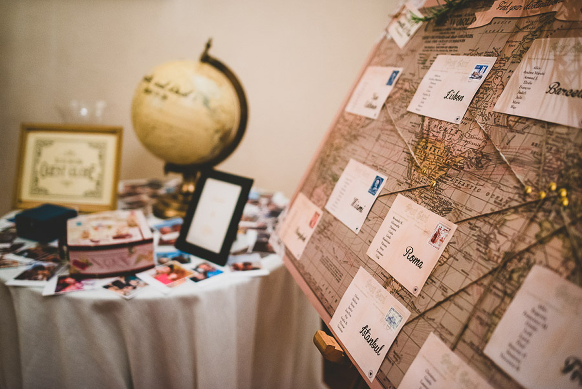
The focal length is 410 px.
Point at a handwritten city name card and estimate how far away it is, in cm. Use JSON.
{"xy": [367, 322], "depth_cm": 51.2}
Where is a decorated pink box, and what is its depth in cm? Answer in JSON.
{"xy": [108, 244], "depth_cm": 69.7}
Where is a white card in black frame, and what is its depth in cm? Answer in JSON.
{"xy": [213, 216], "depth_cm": 81.8}
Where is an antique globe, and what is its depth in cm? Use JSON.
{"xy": [189, 120], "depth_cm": 84.3}
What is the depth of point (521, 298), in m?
0.406
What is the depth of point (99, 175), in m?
0.941
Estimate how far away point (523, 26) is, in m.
0.489
